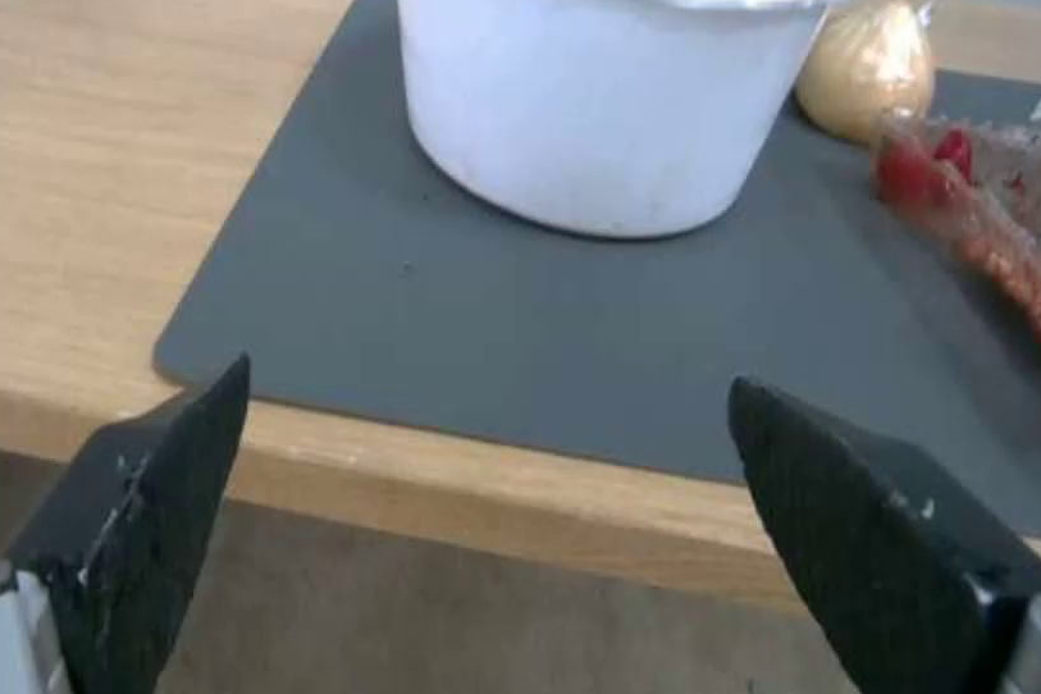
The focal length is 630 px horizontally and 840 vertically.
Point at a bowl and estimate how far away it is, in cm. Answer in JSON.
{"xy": [599, 78], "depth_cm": 24.8}
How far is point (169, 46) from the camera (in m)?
0.399
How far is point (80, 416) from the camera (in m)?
0.212
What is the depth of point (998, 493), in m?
0.218
